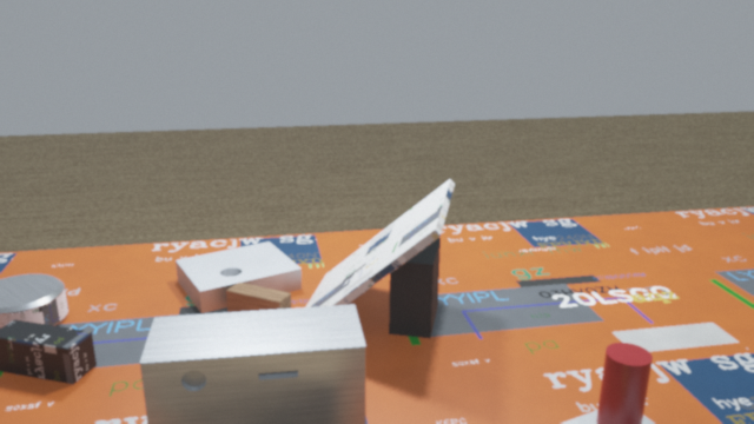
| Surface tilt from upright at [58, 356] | 0° |
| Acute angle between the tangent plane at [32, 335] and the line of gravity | 90° |
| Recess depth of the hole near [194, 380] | 0.5 cm |
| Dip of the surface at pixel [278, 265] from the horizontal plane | 0° |
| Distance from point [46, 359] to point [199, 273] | 18.9 cm |
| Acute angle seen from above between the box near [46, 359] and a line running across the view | 15° |
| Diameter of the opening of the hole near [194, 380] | 1.5 cm |
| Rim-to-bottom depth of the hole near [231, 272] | 0.8 cm |
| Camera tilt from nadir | 71° |
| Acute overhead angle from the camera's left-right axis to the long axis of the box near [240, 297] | 24° |
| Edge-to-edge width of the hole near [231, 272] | 2.4 cm |
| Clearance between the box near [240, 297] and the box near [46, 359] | 13.8 cm |
